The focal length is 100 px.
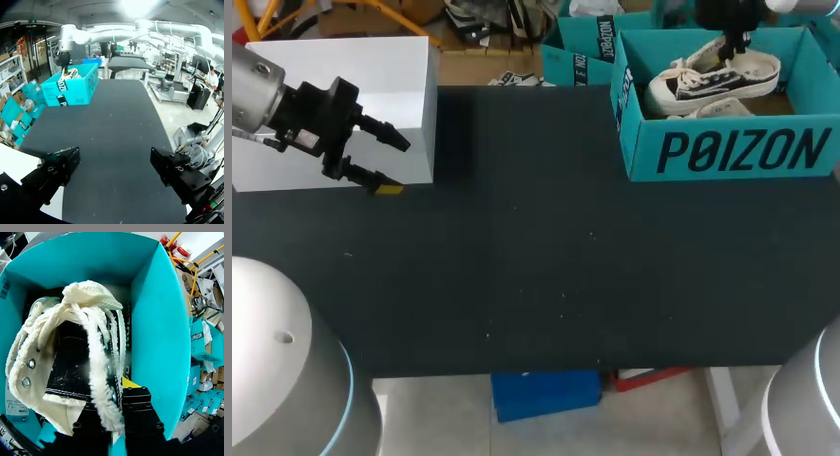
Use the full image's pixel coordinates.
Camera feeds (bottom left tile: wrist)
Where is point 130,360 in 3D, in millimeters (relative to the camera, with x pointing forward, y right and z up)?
(188, 36, -33)

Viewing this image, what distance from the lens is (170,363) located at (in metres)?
0.090

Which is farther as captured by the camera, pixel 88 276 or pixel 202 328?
pixel 202 328

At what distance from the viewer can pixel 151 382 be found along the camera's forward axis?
120 millimetres

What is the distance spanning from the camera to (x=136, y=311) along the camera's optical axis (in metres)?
0.167

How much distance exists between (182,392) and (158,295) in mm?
118

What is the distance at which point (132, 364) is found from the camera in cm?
18.0

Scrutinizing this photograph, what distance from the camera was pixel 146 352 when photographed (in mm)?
139

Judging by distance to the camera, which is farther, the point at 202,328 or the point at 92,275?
the point at 202,328

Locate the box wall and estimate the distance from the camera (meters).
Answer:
[157, 325], 0.114 meters

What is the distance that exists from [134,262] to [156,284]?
74 mm

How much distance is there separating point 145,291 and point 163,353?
0.103m

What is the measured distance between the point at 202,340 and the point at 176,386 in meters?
0.868

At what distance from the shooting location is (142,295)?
14.7 cm

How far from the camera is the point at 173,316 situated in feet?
0.279

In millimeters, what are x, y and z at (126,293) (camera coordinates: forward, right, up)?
(212, 32, 120)

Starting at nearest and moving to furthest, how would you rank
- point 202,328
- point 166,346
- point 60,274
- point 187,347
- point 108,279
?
point 187,347
point 166,346
point 60,274
point 108,279
point 202,328

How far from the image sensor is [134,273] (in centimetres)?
16.4

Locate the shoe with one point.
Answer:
(72, 353)
